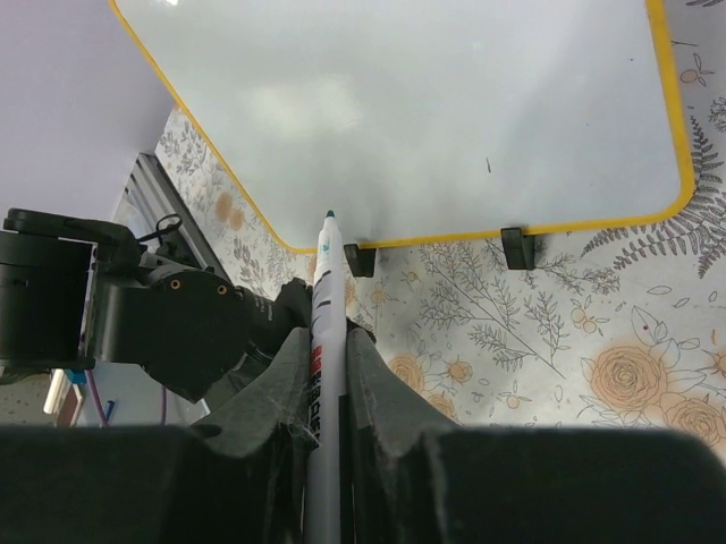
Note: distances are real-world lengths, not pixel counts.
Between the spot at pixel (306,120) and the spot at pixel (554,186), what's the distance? 176mm
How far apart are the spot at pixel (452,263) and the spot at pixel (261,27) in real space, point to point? 224mm
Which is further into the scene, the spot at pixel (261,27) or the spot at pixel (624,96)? the spot at pixel (261,27)
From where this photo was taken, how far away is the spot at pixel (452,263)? 405mm
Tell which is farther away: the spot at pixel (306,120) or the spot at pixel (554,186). the spot at pixel (306,120)
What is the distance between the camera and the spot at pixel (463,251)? 400mm
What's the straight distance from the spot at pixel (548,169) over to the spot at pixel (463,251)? 115mm
